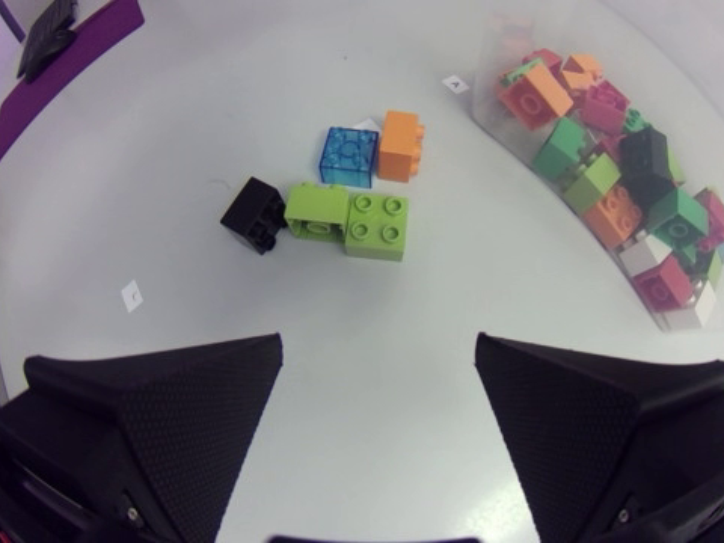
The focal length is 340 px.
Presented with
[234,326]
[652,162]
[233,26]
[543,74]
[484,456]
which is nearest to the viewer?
[652,162]

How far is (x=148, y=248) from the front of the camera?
0.672ft

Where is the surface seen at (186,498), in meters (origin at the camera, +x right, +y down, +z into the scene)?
(-0.036, 0.047, 0.052)

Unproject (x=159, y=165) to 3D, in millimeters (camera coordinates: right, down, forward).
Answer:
(-159, -80, 224)

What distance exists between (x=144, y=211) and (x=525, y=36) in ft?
0.875

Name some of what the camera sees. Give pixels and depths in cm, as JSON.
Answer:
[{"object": "green brick", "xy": [356, 222], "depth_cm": 18.0}, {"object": "orange brick", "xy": [400, 147], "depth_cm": 18.1}, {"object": "blue brick", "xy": [347, 156], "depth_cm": 19.5}, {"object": "black brick", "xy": [252, 214], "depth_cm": 17.3}]

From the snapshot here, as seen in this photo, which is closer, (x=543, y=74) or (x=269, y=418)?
(x=543, y=74)

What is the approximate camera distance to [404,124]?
0.185 metres

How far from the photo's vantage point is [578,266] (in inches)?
7.42

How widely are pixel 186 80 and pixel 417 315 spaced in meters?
0.283

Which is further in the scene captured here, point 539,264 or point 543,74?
point 539,264

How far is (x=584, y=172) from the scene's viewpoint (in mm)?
163

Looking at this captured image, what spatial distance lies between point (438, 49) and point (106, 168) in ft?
1.008

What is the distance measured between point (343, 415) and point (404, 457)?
0.041 m

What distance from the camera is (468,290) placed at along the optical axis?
189mm

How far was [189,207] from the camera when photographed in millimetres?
212

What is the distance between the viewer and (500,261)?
19.2cm

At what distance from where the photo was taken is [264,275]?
196 mm
